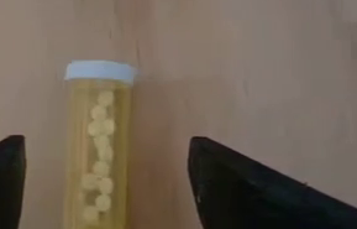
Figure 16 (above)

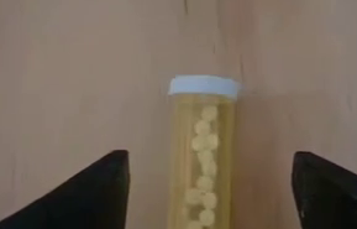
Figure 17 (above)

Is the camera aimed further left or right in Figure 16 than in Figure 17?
right

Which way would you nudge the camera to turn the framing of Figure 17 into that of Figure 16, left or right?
right

